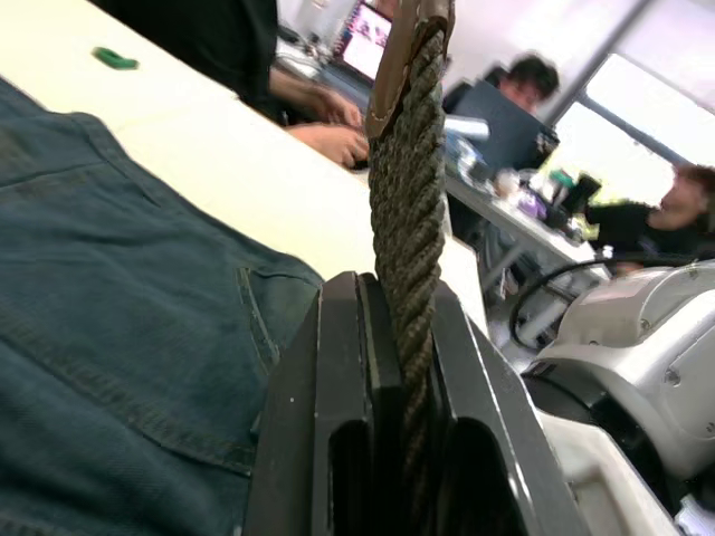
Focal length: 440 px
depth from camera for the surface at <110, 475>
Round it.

16 centimetres.

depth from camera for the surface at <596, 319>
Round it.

16 centimetres.

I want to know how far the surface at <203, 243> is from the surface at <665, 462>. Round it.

28 centimetres.

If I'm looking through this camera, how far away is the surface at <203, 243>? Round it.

31 centimetres.

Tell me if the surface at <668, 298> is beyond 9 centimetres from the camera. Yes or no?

Yes.

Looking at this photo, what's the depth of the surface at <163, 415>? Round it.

19 centimetres.

